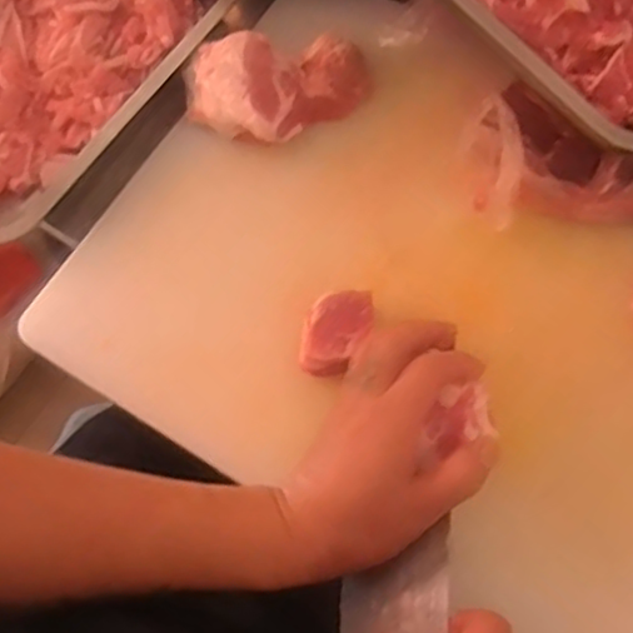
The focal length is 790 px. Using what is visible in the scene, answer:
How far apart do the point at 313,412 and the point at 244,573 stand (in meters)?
0.135

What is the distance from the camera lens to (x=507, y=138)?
0.542 metres

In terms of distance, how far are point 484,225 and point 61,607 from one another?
35.7 centimetres

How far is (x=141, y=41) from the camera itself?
62.6 cm

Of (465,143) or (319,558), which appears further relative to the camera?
(465,143)

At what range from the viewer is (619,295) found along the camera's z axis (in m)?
0.550

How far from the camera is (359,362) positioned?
48.6 centimetres

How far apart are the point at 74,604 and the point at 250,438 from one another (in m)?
0.171

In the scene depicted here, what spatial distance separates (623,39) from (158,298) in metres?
0.359

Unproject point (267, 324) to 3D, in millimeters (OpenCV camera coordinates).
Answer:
(-34, 5, 542)

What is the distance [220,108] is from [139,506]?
0.299m

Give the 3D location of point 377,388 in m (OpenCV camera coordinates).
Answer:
(0.035, 0.041, 0.465)

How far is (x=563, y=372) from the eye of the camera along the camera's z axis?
548 millimetres

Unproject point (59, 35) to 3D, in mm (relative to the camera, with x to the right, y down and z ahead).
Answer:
(-208, -227, 624)

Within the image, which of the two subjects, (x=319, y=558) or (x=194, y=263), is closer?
(x=319, y=558)

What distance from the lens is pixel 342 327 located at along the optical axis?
50.8cm

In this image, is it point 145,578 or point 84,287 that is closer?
point 145,578

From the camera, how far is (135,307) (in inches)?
21.30

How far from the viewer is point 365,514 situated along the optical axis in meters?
0.431

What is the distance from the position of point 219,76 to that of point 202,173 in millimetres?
73

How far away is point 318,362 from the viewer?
20.25 inches
